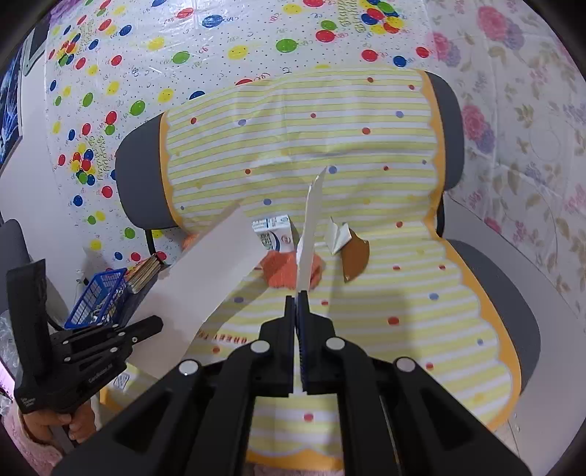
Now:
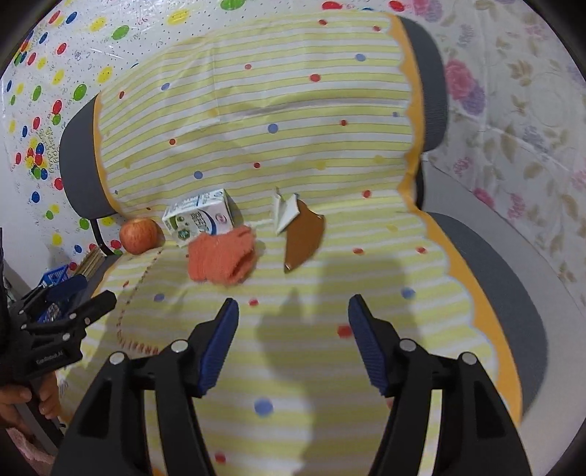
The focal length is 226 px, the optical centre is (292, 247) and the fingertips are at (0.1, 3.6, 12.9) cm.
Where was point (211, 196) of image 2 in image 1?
[278, 220]
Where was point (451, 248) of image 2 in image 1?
[463, 266]
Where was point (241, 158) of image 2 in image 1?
[306, 192]
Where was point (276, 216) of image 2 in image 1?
[332, 240]
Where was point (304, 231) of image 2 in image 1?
[355, 252]
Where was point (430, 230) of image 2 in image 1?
[449, 253]
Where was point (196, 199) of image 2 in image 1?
[265, 222]
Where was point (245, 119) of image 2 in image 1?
[311, 160]
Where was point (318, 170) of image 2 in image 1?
[364, 204]
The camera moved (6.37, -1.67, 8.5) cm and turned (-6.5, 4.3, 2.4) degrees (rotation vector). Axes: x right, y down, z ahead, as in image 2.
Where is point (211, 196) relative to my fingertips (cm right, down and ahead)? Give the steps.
In image 1: (278, 220)
Lens distortion: too large to triangulate
Depth by eye ≈ 32.6 cm
Right of the camera ≈ -12.4 cm
Down from the camera ≈ -7.9 cm
Offset = (right, down, depth) - fingertips = (-12.4, -7.9, 32.6) - (0.1, 3.6, 12.9) = (-12.5, -11.5, 19.7) cm
Between the fingers? no
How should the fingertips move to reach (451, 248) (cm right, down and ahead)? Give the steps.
In image 1: (463, 266)
Lens distortion: too large to triangulate
Depth by eye ≈ 23.5 cm
Right of the camera ≈ 20.1 cm
Down from the camera ≈ 0.1 cm
Offset = (right, down, depth) - fingertips = (20.1, 0.1, 23.5) - (0.1, 3.6, 12.9) = (20.0, -3.5, 10.6) cm
Between the fingers? no
